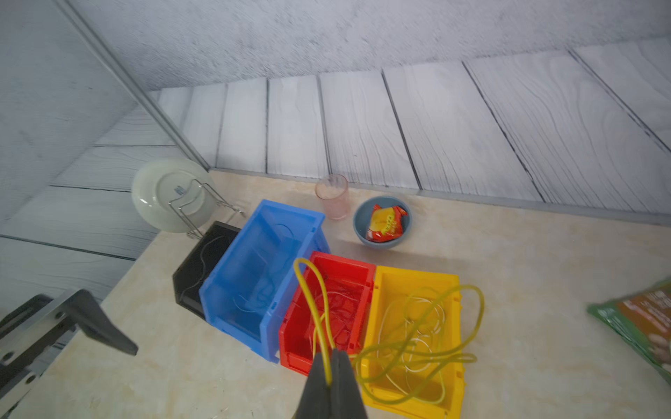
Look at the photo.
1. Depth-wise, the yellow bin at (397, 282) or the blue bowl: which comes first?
yellow bin
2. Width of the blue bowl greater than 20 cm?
no
